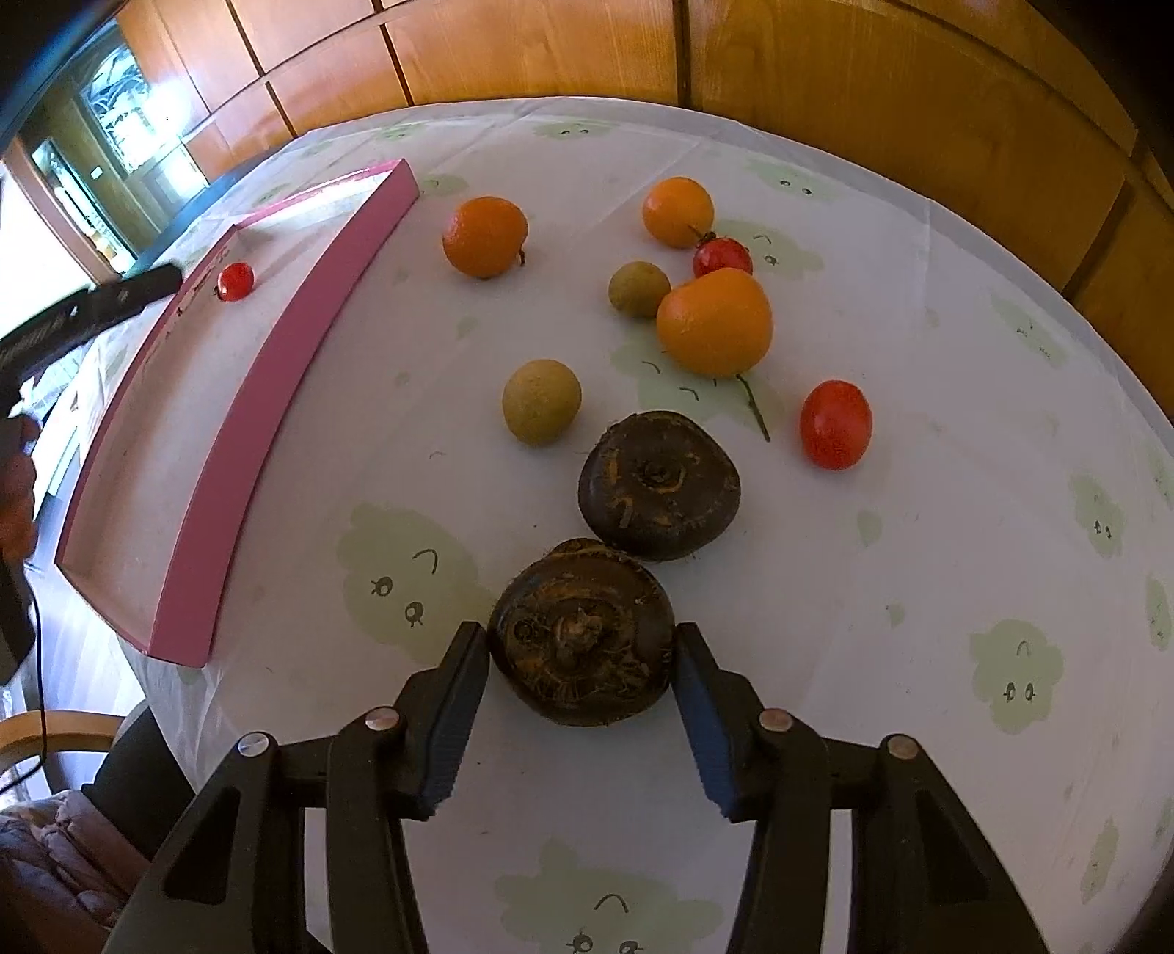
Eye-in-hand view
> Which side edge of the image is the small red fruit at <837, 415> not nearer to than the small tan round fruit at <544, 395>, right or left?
left
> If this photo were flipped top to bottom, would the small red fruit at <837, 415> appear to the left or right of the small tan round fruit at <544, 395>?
right
